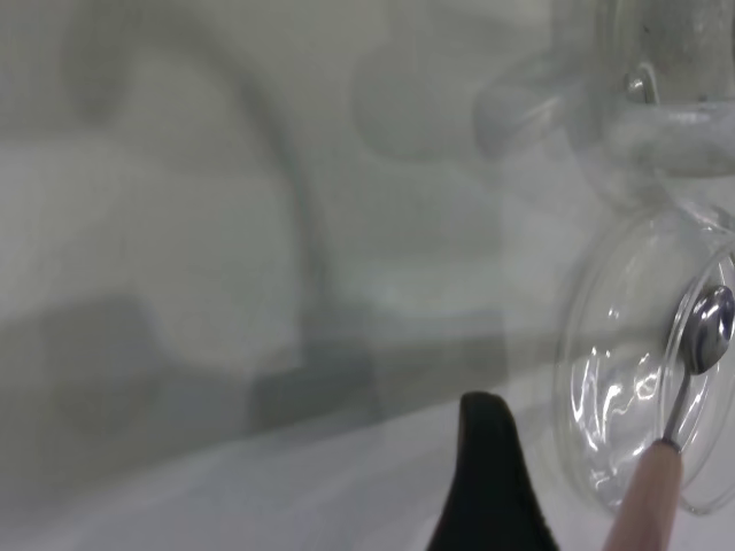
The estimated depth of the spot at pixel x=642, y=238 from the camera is 19.9 cm.
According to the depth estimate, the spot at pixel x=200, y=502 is 11.9 cm from the camera.
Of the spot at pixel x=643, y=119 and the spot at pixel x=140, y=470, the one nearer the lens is the spot at pixel x=140, y=470.
